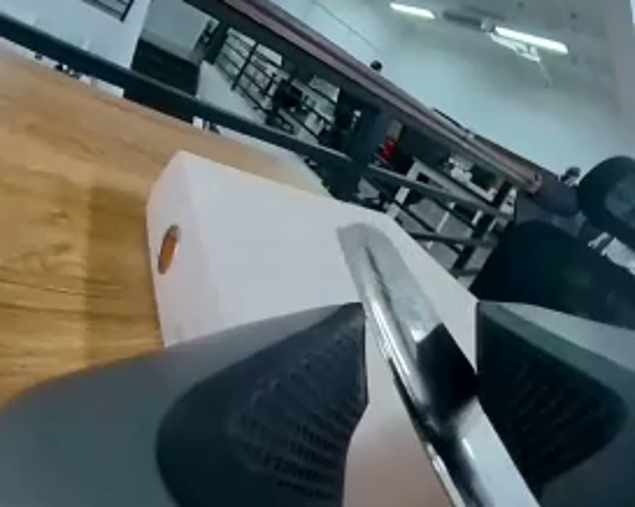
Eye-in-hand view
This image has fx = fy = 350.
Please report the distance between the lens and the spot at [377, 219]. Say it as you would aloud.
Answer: Three hundred eighty-two millimetres
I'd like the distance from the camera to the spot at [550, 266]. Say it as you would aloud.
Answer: Five hundred thirty-four millimetres
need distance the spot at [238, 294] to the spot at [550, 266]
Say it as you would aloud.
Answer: Five hundred fifty-six millimetres
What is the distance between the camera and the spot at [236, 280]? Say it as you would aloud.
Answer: One hundred eighty-six millimetres
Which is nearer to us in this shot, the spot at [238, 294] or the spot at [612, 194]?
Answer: The spot at [238, 294]
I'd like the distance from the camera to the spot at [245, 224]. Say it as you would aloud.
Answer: Two hundred thirty-four millimetres
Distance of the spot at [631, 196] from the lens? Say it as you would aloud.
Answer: Four hundred twenty-four millimetres
